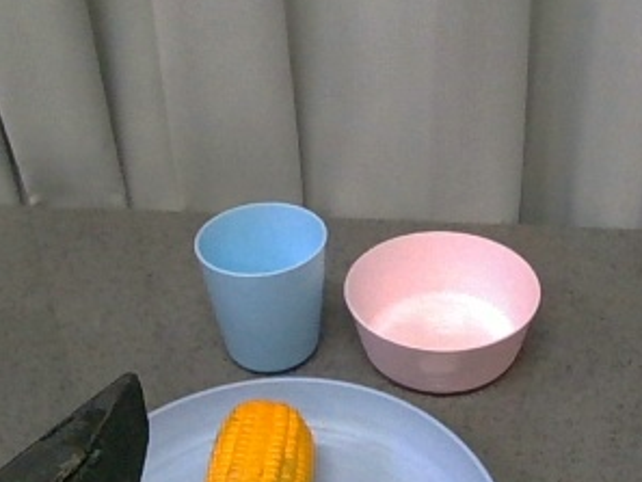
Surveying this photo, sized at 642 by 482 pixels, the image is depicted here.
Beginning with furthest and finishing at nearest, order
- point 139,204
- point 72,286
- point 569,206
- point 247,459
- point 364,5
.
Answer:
point 139,204 > point 569,206 > point 72,286 > point 364,5 > point 247,459

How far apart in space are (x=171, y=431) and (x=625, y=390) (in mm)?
264

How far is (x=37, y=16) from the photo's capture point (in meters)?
0.620

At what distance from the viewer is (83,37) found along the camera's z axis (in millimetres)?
644

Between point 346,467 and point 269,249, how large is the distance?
0.517 ft

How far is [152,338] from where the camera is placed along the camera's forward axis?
58.0 cm

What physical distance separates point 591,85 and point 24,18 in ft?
1.336

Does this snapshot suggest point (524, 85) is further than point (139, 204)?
No

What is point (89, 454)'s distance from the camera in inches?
3.44

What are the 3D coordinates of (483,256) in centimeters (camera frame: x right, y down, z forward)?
(10.9, 1.0, 56.9)

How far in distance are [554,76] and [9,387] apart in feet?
1.407

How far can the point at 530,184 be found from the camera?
0.680 metres

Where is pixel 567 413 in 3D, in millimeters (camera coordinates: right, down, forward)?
(144, 101, 496)

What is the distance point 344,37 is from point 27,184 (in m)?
0.293

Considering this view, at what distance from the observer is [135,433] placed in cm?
10.0

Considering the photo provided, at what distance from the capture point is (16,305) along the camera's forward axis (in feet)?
2.030

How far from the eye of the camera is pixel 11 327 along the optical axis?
0.599 meters

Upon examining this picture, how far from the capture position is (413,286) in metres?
0.584

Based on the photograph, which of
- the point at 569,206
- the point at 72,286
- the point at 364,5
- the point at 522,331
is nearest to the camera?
the point at 522,331

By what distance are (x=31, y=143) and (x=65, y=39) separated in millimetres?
99

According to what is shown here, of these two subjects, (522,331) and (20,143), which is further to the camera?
(20,143)

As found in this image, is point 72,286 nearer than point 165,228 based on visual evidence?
Yes

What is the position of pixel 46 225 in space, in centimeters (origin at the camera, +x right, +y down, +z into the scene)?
(-21.4, -1.3, 70.3)
